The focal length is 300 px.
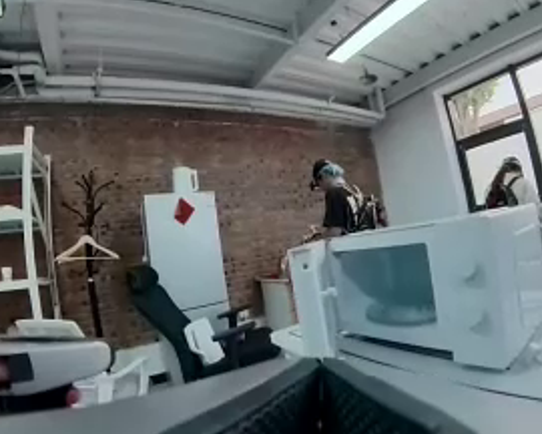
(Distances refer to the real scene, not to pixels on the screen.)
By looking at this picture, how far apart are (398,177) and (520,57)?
206.2cm

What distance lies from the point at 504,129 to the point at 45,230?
4.43 metres

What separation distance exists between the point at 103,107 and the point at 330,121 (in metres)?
2.57

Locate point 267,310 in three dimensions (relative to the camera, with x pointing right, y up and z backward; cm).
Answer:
(-3.9, -86.1, -274.8)

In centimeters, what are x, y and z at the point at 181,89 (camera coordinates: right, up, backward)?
(-81.2, 112.0, -257.3)

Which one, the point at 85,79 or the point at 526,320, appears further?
the point at 85,79

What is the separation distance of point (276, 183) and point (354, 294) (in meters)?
2.64

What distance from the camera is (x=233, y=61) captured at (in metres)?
2.81

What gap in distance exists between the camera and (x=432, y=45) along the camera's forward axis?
8.787 ft

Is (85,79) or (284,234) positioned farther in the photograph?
(284,234)

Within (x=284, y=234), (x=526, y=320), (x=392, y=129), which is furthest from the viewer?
(x=392, y=129)

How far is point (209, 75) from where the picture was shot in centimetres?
300.2

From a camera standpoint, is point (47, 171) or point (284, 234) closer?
point (47, 171)

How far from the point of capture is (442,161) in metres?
3.15

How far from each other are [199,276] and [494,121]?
339.6 cm

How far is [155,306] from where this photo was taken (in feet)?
5.59

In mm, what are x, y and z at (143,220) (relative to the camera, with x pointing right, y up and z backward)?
(-910, -22, -2130)

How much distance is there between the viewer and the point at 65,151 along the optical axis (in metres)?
2.43

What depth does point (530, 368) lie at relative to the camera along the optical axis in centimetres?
33.6

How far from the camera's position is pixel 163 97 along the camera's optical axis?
2.60 m

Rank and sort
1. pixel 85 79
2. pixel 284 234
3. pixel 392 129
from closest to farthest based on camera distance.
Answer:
pixel 85 79
pixel 284 234
pixel 392 129

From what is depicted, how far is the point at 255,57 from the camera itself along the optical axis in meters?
2.79

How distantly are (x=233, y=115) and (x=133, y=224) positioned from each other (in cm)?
150.8
